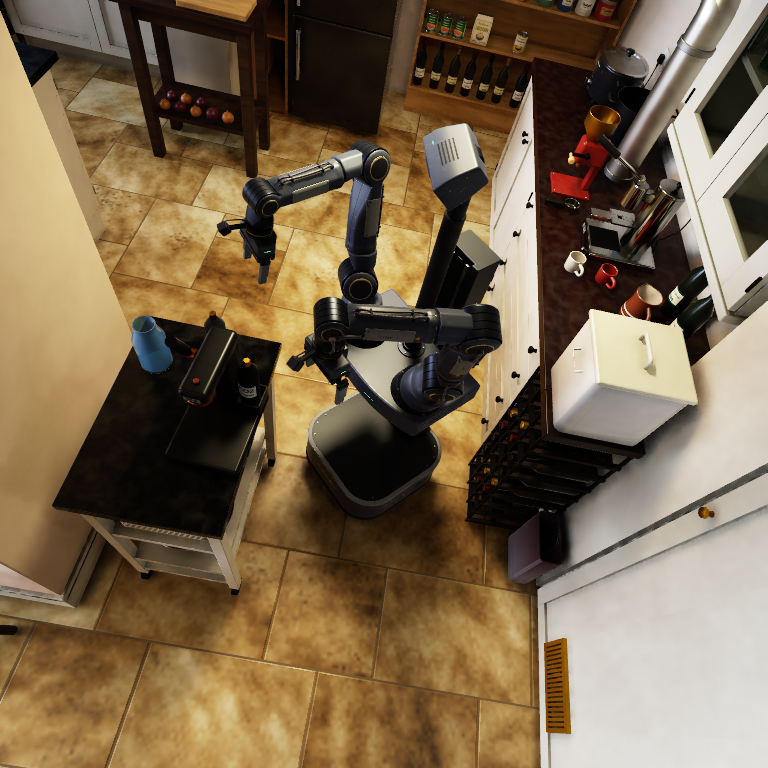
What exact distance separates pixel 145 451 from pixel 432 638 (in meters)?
1.34

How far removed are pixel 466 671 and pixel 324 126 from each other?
345.7 cm

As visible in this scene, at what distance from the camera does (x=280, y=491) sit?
2.29 metres

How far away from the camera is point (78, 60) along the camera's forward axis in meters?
3.69

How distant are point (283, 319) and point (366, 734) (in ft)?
6.17

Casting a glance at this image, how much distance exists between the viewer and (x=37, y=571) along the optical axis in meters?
1.64

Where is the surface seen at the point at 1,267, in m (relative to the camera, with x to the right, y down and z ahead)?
(-0.879, -0.268, 1.215)

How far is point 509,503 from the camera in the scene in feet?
7.11

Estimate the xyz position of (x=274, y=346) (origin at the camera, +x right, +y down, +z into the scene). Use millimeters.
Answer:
(-341, -117, 1647)

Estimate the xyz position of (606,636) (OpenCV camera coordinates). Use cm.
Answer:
(69.8, 79.2, 165.7)

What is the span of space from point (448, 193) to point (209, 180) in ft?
8.64

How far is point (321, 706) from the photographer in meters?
1.89

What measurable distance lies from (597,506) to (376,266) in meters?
1.84

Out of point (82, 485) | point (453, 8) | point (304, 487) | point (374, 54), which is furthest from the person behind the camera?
point (453, 8)

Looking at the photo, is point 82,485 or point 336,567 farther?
point 336,567

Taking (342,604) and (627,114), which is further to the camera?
(627,114)

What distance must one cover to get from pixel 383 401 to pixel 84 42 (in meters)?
3.65

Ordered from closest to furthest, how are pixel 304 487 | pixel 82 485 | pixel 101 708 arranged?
pixel 82 485
pixel 101 708
pixel 304 487

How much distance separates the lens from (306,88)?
3.49 meters

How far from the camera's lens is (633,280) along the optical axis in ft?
6.68

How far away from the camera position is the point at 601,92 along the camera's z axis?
2646 mm

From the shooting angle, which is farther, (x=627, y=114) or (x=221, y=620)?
(x=627, y=114)

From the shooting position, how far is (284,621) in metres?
2.02
